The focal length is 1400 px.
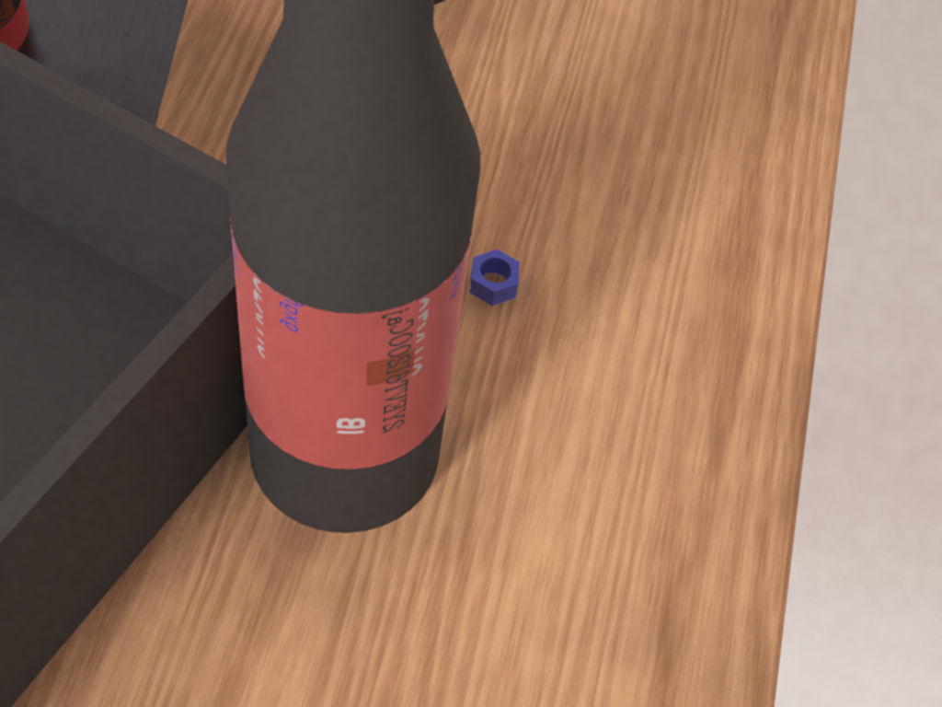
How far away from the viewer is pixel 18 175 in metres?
0.467

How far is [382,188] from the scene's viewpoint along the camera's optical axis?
1.001 ft

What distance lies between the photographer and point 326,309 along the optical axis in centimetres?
33.2

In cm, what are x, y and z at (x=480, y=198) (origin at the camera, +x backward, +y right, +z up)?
(-50.7, 0.4, 5.6)

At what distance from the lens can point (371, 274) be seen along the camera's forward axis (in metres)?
0.321

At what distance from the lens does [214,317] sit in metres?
0.382

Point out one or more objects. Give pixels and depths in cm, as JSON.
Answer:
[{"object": "nut", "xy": [496, 266], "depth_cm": 48.6}]

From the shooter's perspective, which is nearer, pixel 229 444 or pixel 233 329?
pixel 233 329

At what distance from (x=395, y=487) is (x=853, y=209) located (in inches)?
47.83

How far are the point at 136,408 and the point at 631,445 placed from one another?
0.166m

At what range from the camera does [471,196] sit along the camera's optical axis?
12.84 inches

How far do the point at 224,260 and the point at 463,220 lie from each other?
0.128 metres

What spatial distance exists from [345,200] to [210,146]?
219mm

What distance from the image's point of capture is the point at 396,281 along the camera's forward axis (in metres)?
0.326

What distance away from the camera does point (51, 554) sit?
0.364m

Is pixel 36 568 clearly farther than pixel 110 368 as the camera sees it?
No

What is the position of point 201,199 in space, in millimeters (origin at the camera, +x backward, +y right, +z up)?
(-415, -80, 46)

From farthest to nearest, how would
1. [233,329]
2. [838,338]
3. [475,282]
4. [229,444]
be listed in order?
[838,338], [475,282], [229,444], [233,329]
